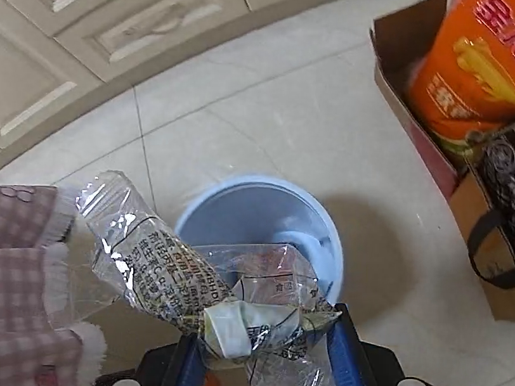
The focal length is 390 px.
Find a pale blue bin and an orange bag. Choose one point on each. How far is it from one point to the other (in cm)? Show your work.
Pale blue bin: at (243, 208), depth ≈ 61.4 cm
Orange bag: at (512, 48), depth ≈ 45.2 cm
Gap across the image ≈ 45.7 cm
Depth gap = 61.4 - 45.2 = 16.2 cm
Total distance = √(gap across the image² + depth gap²) = √(45.7² + 16.2²) = 48.5 cm
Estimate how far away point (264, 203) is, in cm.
61.0
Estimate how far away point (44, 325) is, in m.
0.342
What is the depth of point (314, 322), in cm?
10.5
